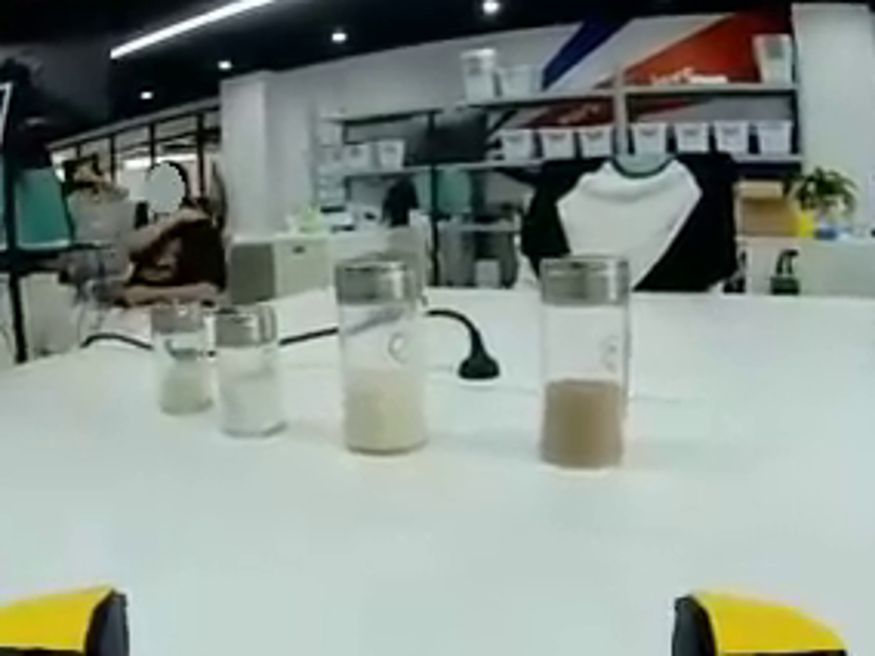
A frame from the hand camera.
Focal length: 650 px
> Looking at the picture, what's the actual width of the seasoning bottle at (383, 358) (meters)? Digits only.
0.050
> How far is it from the potted plant at (827, 195) over to the seasoning bottle at (383, 358) (meters)? Digits only.
2.953
> Depth reading at the metal lid at (580, 278) (meters)? Digits only.
0.357
> Actual length of the seasoning bottle at (383, 358), please. (in meters) Digits only.
0.123
> Pick the nearer of the seasoning bottle at (383, 358) and the potted plant at (827, 195).
seasoning bottle
